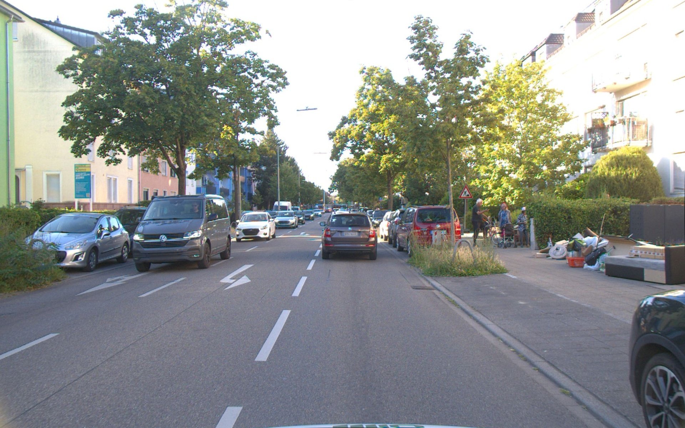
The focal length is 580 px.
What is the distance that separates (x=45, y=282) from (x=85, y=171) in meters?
25.3

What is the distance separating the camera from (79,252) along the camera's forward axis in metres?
15.1

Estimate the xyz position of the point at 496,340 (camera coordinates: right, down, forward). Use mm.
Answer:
(1834, 1524, 7110)

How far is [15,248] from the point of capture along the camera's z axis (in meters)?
12.0

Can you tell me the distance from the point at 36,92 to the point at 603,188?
3773 centimetres

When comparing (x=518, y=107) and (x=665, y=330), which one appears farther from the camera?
(x=518, y=107)

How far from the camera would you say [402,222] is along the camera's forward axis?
839 inches

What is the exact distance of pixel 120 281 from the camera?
42.7 feet

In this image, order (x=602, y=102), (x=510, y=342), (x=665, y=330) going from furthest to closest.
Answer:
1. (x=602, y=102)
2. (x=510, y=342)
3. (x=665, y=330)

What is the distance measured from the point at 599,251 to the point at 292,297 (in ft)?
25.7

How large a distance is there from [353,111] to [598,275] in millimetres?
23021

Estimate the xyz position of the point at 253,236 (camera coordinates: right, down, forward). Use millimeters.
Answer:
(-4998, 1292, 30303)

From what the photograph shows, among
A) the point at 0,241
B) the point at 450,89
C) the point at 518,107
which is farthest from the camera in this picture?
the point at 518,107

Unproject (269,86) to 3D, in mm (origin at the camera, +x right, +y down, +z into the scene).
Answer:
(-3677, -5562, 27001)

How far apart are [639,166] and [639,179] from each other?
57 centimetres

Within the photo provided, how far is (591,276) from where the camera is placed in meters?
12.4

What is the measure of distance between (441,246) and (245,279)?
16.2 ft

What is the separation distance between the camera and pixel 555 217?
19.8 metres

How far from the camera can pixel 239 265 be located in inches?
617

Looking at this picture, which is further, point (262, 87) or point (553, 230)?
point (262, 87)

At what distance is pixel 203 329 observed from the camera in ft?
23.9

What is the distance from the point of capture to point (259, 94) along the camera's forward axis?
24254mm

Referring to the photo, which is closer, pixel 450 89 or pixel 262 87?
pixel 450 89
